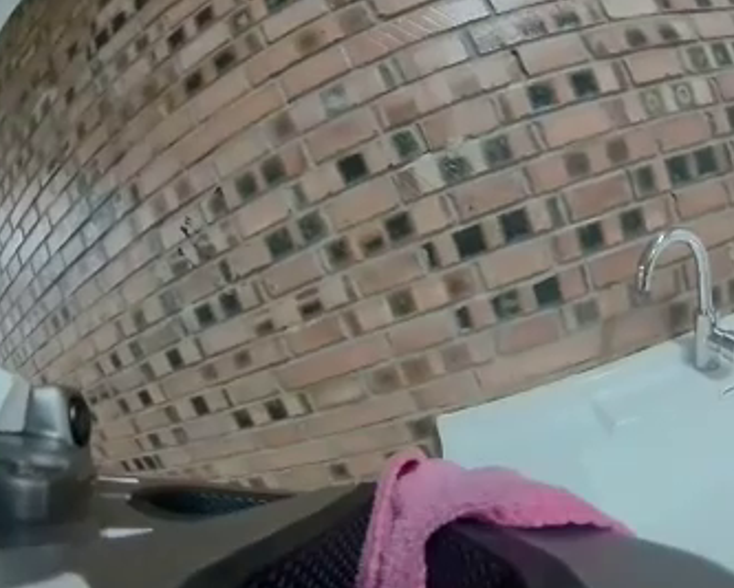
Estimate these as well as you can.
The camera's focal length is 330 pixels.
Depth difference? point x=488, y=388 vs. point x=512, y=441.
roughly 78mm
